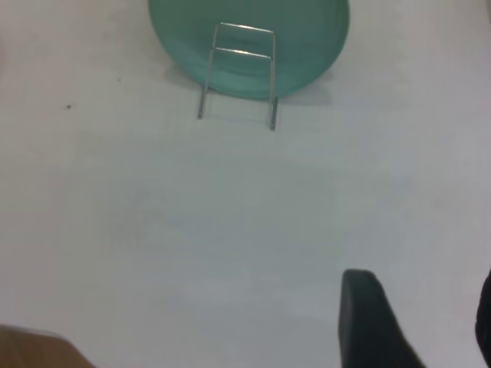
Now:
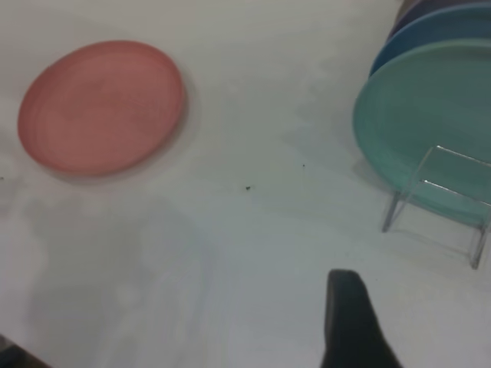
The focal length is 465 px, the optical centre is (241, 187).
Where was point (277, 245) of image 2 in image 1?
[108, 147]
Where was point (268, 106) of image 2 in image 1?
[73, 35]
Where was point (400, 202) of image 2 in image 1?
[208, 94]
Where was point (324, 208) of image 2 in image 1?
[145, 110]
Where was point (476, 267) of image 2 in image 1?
[273, 129]
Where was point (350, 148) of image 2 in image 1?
[158, 60]
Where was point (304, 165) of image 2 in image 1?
[119, 79]
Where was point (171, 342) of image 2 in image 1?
[19, 248]
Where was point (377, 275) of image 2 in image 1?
[201, 151]
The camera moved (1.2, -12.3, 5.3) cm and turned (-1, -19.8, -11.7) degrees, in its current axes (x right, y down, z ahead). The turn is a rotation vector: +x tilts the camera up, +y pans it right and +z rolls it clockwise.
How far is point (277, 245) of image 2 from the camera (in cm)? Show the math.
In image 1: (108, 147)
Lens distortion: small
With the camera's turn undone = (108, 147) rotated by (1, 19.8, 11.7) degrees = (282, 131)
Parallax in y = 131 − 245 = -114 px
Pixels from centre = 131 − 187 = -56 px
Depth = (focal length × move down − pixels from centre × move ahead) ÷ parallax = (465 × (-12.3) − (-56) × 5.3) ÷ (-114) = (-5719.5 − (-296.8)) ÷ (-114) = -5422.7 ÷ (-114) = 47.6 cm
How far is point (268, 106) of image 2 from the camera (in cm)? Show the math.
In image 1: (73, 35)
Lens distortion: small
With the camera's turn undone = (73, 35) rotated by (1, 19.8, 11.7) degrees = (272, 20)
Parallax in y = 20 − 106 = -86 px
Pixels from centre = 20 − 187 = -167 px
Depth = (focal length × move down − pixels from centre × move ahead) ÷ parallax = (465 × (-12.3) − (-167) × 5.3) ÷ (-86) = (-5719.5 − (-885.1)) ÷ (-86) = -4834.4 ÷ (-86) = 56.2 cm
